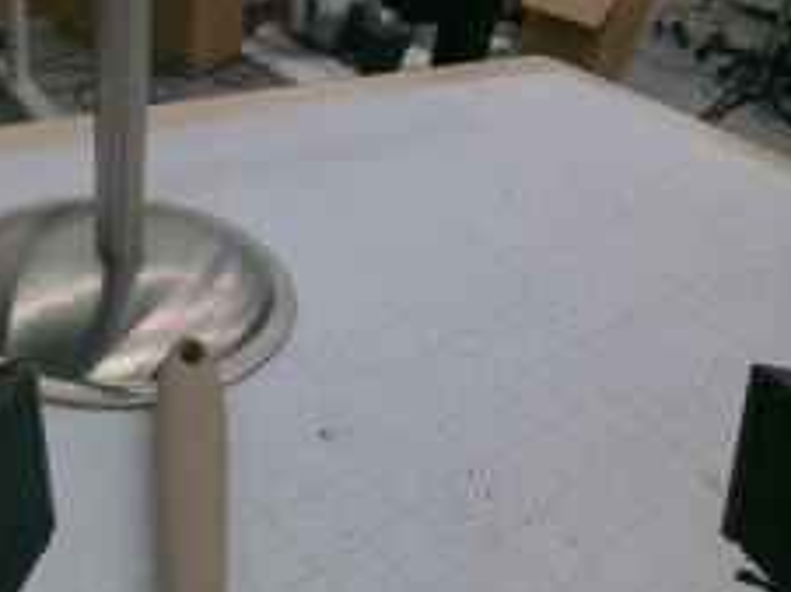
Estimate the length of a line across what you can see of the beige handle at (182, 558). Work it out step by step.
Actual size ≈ 1.8 cm
Edge pixels: (159, 558), (225, 558)
Size in pixels = 225 - 159 = 66 px
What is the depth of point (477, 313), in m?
0.348
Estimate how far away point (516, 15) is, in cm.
323.2
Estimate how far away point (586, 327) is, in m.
0.354
